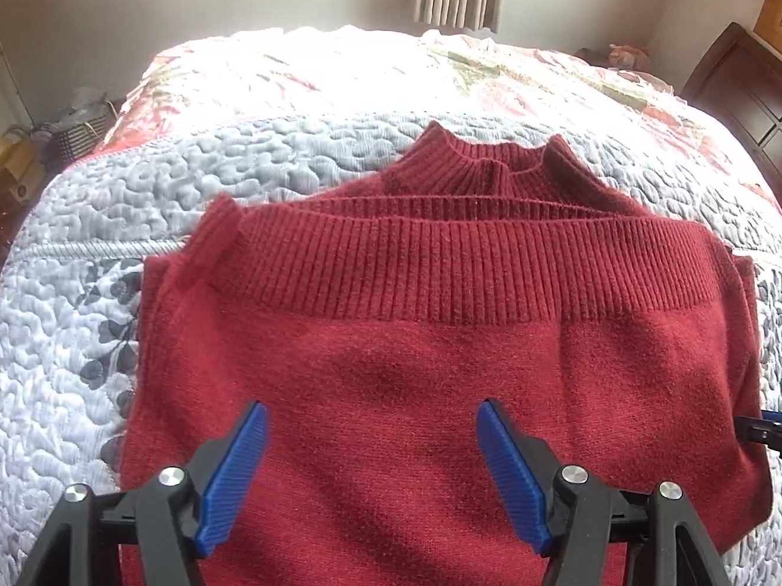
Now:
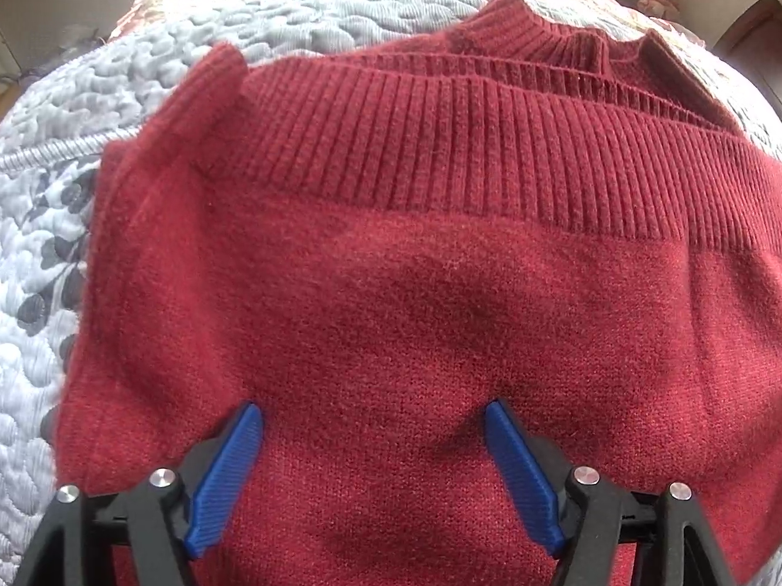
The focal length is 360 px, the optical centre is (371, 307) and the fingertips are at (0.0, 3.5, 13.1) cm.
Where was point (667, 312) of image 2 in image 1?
[526, 373]
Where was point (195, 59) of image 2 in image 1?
[205, 190]
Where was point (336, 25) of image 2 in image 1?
[306, 166]
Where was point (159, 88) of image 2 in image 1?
[179, 210]
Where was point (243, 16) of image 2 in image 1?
[239, 148]
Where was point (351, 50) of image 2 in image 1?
[315, 191]
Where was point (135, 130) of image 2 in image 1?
[164, 244]
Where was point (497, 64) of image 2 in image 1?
[414, 201]
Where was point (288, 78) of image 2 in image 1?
[270, 224]
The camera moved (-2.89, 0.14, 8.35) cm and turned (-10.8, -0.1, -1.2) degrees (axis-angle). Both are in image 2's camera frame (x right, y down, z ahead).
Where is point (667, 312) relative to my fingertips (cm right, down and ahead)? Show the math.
Match in image 1: (526, 373)
Lens distortion: too large to triangulate
Depth ≈ 10.8 cm
Right of the camera ≈ 11.9 cm
Down from the camera ≈ 0.2 cm
Offset = (right, down, depth) - fingertips = (11.9, 0.2, 10.8) - (0.0, 3.5, 13.1) = (11.9, -3.3, -2.3) cm
Is that point where the fingertips would close? no
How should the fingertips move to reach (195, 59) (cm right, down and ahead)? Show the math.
Match in image 1: (205, 190)
Lens distortion: too large to triangulate
Depth ≈ 17.0 cm
Right of the camera ≈ -11.3 cm
Down from the camera ≈ -16.0 cm
Offset = (right, down, depth) - fingertips = (-11.3, -16.0, 17.0) - (0.0, 3.5, 13.1) = (-11.3, -19.5, 3.9) cm
Is that point where the fingertips would close? no
